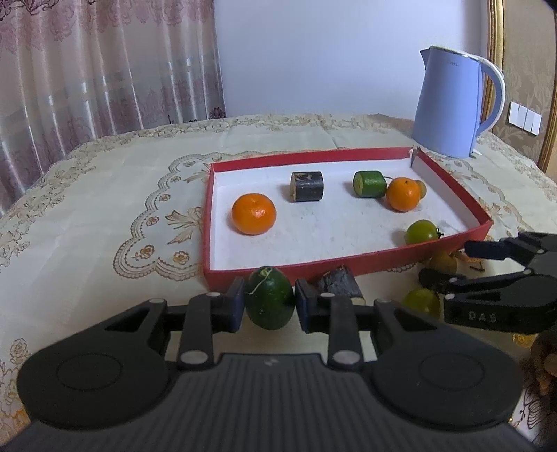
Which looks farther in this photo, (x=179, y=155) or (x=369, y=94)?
(x=369, y=94)

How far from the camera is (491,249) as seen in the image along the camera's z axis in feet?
0.556

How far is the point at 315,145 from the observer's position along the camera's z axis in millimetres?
448

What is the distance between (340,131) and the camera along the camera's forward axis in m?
0.504

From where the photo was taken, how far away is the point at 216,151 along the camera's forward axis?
44.0 centimetres

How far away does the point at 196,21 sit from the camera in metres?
0.928

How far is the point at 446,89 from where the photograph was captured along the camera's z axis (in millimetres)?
375

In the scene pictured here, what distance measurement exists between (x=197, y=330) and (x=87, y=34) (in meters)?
0.990

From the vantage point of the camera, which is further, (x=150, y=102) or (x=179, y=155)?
(x=150, y=102)

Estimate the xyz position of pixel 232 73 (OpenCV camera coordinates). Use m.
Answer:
(-0.190, -0.730, 1.137)

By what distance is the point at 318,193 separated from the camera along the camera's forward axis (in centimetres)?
28.8

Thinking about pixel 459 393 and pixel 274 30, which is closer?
pixel 459 393

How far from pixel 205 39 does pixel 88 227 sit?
1159mm

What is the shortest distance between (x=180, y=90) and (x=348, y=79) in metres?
0.765

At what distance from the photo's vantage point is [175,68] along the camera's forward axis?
3.161 feet

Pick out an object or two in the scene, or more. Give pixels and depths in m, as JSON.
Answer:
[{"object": "green cylinder", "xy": [369, 184], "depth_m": 0.290}, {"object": "green tomato", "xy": [422, 232], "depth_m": 0.218}, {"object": "red tray", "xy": [313, 269], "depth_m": 0.196}, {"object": "yellowish fruit", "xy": [444, 260], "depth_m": 0.194}, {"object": "dark green fruit", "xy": [269, 299], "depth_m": 0.129}, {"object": "black cylinder", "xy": [307, 186], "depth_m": 0.283}]

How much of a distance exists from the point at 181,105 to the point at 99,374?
123.6 cm

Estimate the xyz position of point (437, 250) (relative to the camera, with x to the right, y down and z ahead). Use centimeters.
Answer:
(16.2, 3.0, 21.4)
